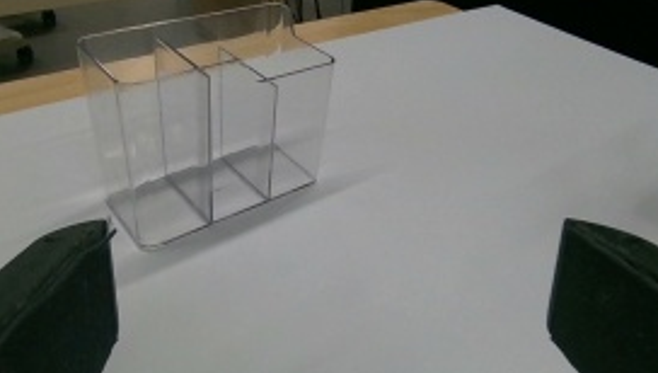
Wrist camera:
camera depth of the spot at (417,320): 267 mm
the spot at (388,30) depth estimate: 603 mm
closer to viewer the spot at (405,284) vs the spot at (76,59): the spot at (405,284)
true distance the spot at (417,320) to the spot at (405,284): 25 mm
